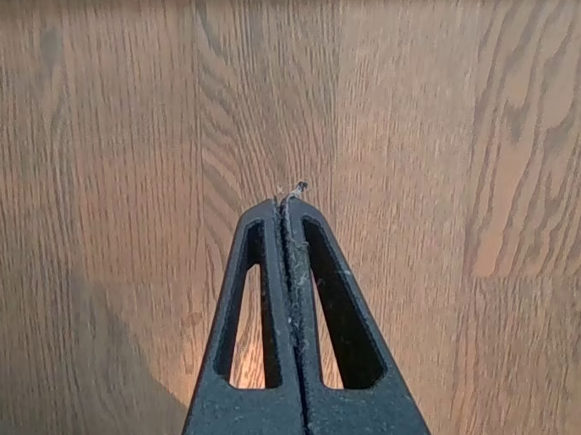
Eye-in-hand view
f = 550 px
What's the distance to the surface at (422, 182) from the camera position?
Approximately 51.6cm.
distance camera the surface at (23, 74)
About 47.7cm.
Is the surface at (430, 119) out past 66cm from the camera?
No.
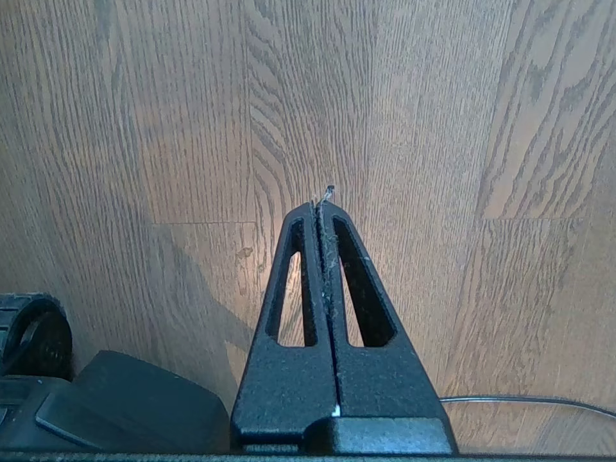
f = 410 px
What's the distance to the surface at (31, 350) from the camera position?
Approximately 43.0cm.
distance camera the surface at (296, 131)
About 43.0cm.
Is the surface at (59, 441) out past 70cm from the camera?
No.
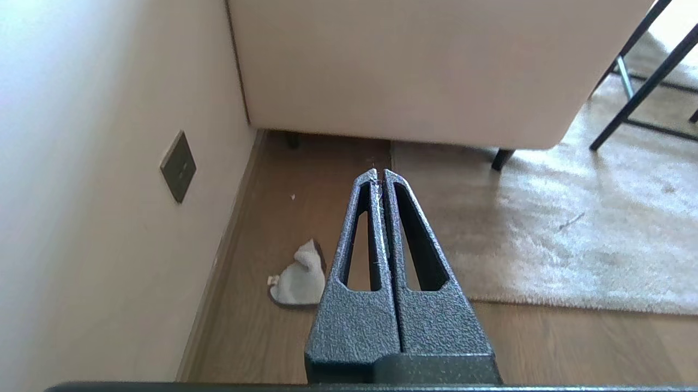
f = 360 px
What's the distance to the surface at (294, 357) from the camera position?
Approximately 72.6cm.
distance camera the surface at (450, 164)
About 110.7cm.
Is the surface at (213, 17) out past 200cm from the camera?
No.
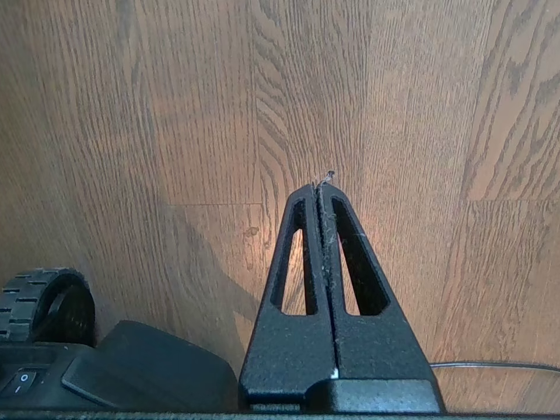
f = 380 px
What's the distance to the surface at (20, 280) from the camera position?
Approximately 45.2cm.
distance camera the surface at (50, 73)
About 42.5cm.
Is the surface at (478, 20) out past 20cm from the camera?
Yes.
